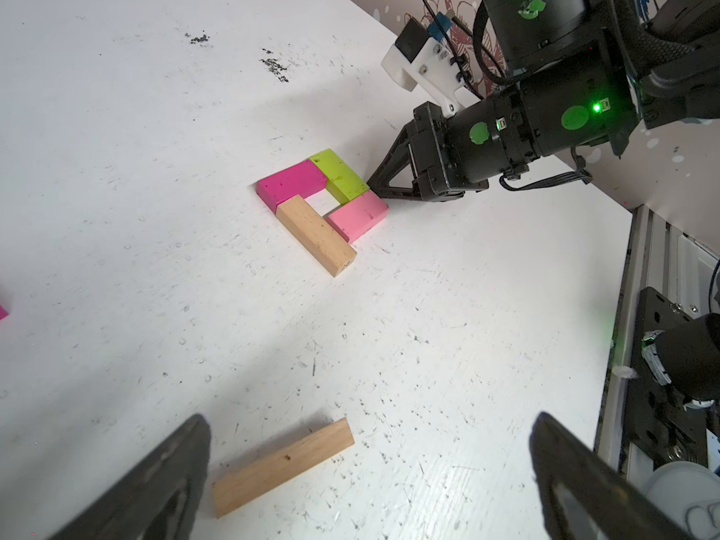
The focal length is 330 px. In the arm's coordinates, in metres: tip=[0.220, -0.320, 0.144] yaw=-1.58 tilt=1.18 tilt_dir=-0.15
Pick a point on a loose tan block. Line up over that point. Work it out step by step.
Loose tan block: pixel (282, 466)
Spot straight below the gripper: (304, 473)
Offset right in the picture ≈ -0.012 m
Offset up in the picture ≈ 0.003 m
Picture right, in the arm's axes = (cos(yaw), sin(yaw)) = (cos(-1.58), sin(-1.58)) = (-0.009, -1.000)
Picture up, in the arm's axes = (-sin(yaw), cos(yaw)) = (1.000, -0.009)
Move = offset right × picture right + offset up × picture up = -0.012 × (-0.009, -1.000) + 0.003 × (1.000, -0.009) = (0.003, 0.012) m
Target = tip + move = (0.220, -0.320) + (0.003, 0.012) = (0.223, -0.308) m
Distance to move = √(0.003² + 0.012²) = 0.012 m
Lined up to begin with (within 0.02 m)? 0.012 < 0.02, so yes
